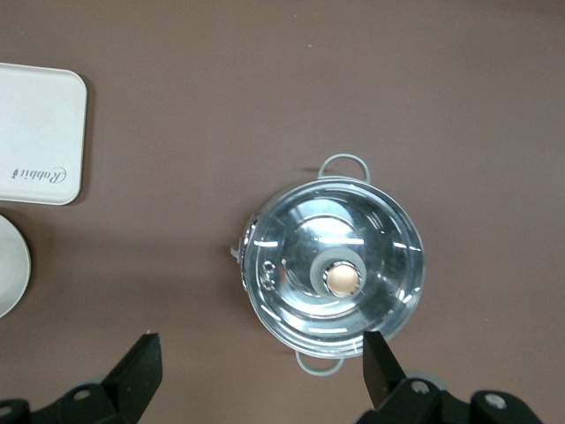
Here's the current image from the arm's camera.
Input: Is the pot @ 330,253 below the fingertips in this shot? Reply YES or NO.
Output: NO.
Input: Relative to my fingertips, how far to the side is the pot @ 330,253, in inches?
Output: Best guess: 2.8 inches to the right.
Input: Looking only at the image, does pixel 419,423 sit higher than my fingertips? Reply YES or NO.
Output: NO.
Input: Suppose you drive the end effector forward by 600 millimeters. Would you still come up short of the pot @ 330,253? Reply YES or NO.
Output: NO
